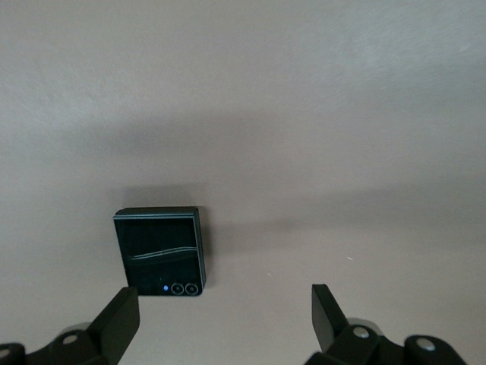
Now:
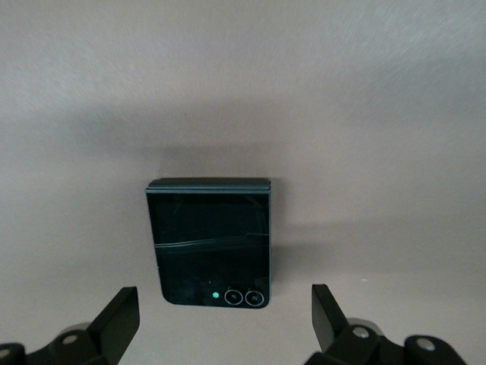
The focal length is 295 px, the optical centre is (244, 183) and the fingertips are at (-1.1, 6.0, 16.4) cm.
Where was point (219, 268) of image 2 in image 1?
[166, 268]
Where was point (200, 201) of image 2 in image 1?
[149, 224]
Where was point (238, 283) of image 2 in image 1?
[180, 278]
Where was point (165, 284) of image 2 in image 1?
[130, 281]
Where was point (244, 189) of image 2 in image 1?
[178, 215]
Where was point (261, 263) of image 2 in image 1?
[194, 265]
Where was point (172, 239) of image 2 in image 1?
[133, 252]
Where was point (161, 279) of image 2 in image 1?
[127, 277]
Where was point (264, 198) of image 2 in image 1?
[191, 221]
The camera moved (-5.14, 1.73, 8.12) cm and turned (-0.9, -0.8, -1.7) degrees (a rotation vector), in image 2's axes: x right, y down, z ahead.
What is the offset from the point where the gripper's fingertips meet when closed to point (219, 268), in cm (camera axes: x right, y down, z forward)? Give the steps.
Match in image 1: (166, 268)
Lens distortion: small
Corrected for the turn = (166, 268) rotated by (0.9, 0.8, 1.7) degrees = (168, 260)
Parallax in x = 168 - 219 = -51 px
Pixels from centre = 168 - 244 = -76 px
Depth = (focal length * move right - pixels from centre * move ahead) / parallax = (295 * (-5.14) - (-76) * 8.12) / (-51) = (-1516.3 - (-617.12)) / (-51) = -899.18 / (-51) = 17.6 cm
Right of the camera = (x - centre x) * depth / focal length = (219 - 244) * 17.6 / 295 = -1.5 cm
Down from the camera = (y - centre y) * depth / focal length = (268 - 183) * 17.6 / 295 = 5.1 cm
From the fingertips = (right, down, depth) - fingertips = (-1.5, 5.1, 17.6) - (-1.1, 6.0, 16.4) = (-0.4, -0.9, 1.2) cm
Between the fingers? maybe
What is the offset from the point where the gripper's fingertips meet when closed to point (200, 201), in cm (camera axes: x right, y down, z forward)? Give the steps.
Match in image 1: (149, 224)
Lens distortion: small
Corrected for the turn = (149, 224) rotated by (0.9, 0.8, 1.7) degrees = (153, 216)
Parallax in x = 153 - 200 = -47 px
Pixels from centre = 153 - 244 = -91 px
Depth = (focal length * move right - pixels from centre * move ahead) / parallax = (295 * (-5.14) - (-91) * 8.12) / (-47) = (-1516.3 - (-738.92)) / (-47) = -777.38 / (-47) = 16.5 cm
Right of the camera = (x - centre x) * depth / focal length = (200 - 244) * 16.5 / 295 = -2.5 cm
Down from the camera = (y - centre y) * depth / focal length = (201 - 183) * 16.5 / 295 = 1.0 cm
From the fingertips = (right, down, depth) - fingertips = (-2.5, 1.0, 16.5) - (-1.1, 6.0, 16.4) = (-1.4, -5.0, 0.1) cm
Between the fingers? no
